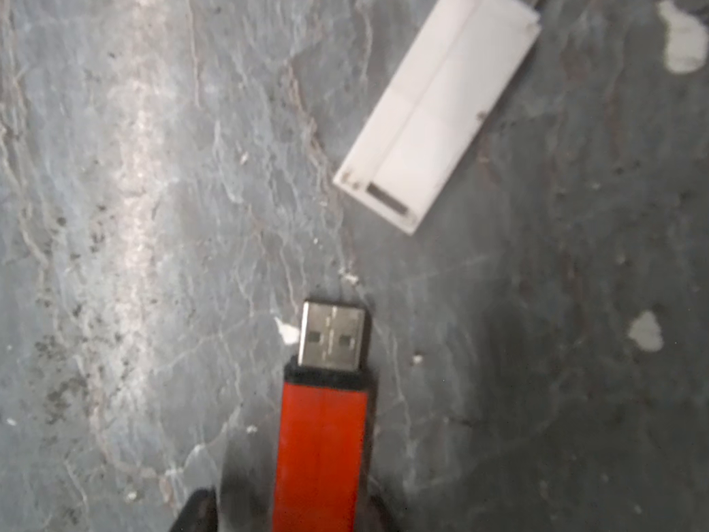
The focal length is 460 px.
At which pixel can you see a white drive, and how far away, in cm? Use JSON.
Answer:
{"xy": [438, 104], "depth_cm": 8.5}

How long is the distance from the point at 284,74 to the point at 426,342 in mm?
59

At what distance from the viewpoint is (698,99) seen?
0.316 feet

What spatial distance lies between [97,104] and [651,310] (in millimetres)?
120

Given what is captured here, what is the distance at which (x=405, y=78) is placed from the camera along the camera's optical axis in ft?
0.275

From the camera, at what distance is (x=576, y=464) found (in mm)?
107

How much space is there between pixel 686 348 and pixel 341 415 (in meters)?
0.072

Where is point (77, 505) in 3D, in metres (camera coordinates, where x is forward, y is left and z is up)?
(0.101, 0.065, -0.052)

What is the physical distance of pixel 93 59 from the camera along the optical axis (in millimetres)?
85

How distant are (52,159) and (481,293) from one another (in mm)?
93

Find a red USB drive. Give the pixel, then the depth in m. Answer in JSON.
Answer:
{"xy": [319, 473], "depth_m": 0.092}

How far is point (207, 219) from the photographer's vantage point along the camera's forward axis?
3.63 inches

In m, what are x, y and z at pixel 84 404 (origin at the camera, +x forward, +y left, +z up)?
(0.097, 0.061, -0.029)

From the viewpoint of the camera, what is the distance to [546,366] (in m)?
0.103

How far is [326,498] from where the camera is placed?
0.304 feet

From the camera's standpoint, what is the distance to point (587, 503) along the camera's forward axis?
0.109m
